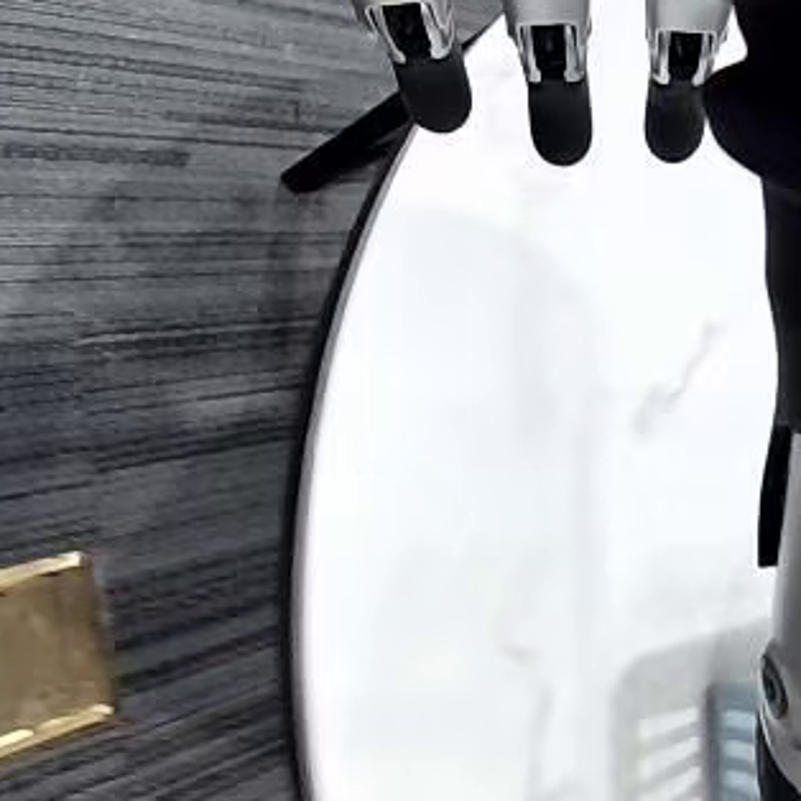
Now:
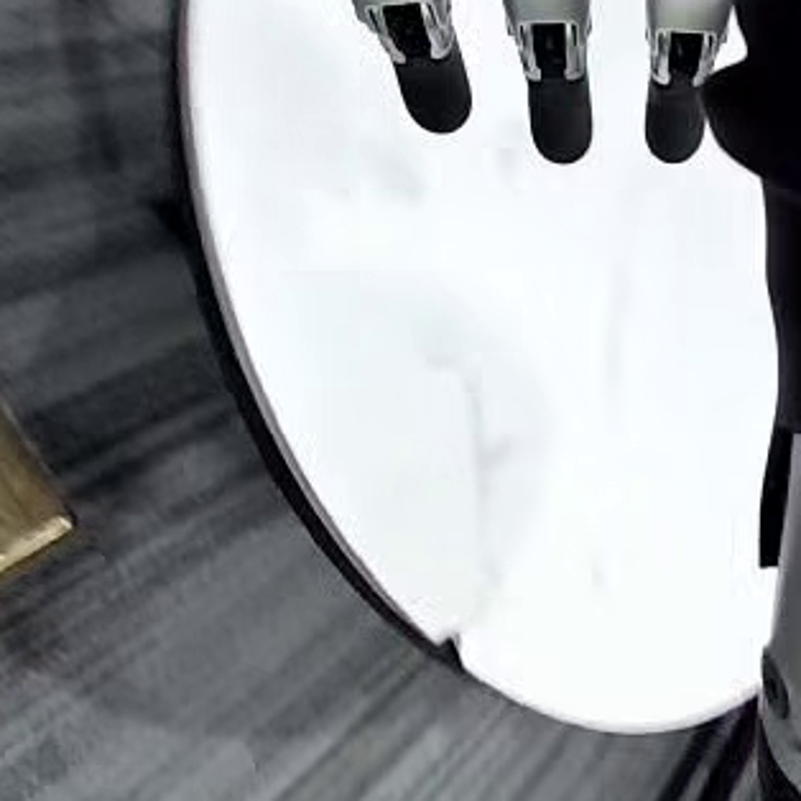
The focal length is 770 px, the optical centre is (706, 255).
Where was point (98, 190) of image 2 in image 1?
[259, 366]
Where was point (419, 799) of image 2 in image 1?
out of view
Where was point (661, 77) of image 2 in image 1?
on the gripper
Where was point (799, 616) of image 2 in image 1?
on the gripper
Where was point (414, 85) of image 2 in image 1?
on the gripper
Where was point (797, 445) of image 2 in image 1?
on the gripper
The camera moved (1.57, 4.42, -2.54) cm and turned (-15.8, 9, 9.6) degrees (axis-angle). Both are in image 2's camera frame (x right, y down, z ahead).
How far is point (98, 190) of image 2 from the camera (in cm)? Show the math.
Match in image 1: (259, 366)
Lens distortion: small
Without the rotation = (259, 366) rotated by (15.8, -9, -9.6) degrees = (99, 244)
Shift in y = 244 - 190 = 54 px
Pixels from centre = 244 - 255 = -11 px
Depth = (focal length · move down - pixels from centre · move ahead) / shift = (770 · 4.42 - (-11) · (-2.54)) / 54 = (3403.4 - 27.94) / 54 = 3375.46 / 54 = 62.5 cm
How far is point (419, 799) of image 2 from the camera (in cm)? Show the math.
Match in image 1: out of view, so can't triangulate
Depth by eye ≈ 78.6 cm
